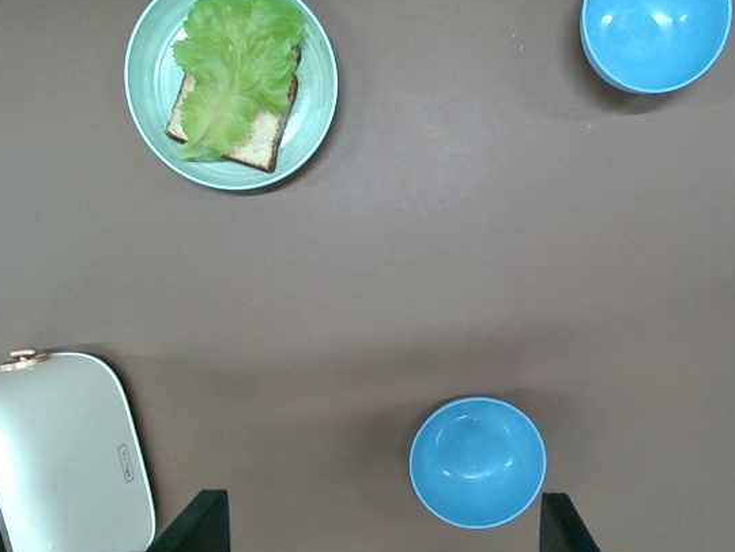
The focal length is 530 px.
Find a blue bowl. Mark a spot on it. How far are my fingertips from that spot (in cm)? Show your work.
Where the fingertips would meet: at (387, 504), depth: about 16.4 cm
Blue bowl: at (654, 26), depth: about 50.5 cm
Forward = object depth - fingertip depth = 50.5 - 16.4 = 34.1 cm
Right of the fingertips: about 23.5 cm
Down from the fingertips: about -33.0 cm
Total distance = sqrt(forward^2 + right^2 + down^2) = sqrt(34.1^2 + 23.5^2 + (-33.0)^2) = 53.0 cm
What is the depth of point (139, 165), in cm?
51.9
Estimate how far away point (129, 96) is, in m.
0.489
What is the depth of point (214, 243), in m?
0.531
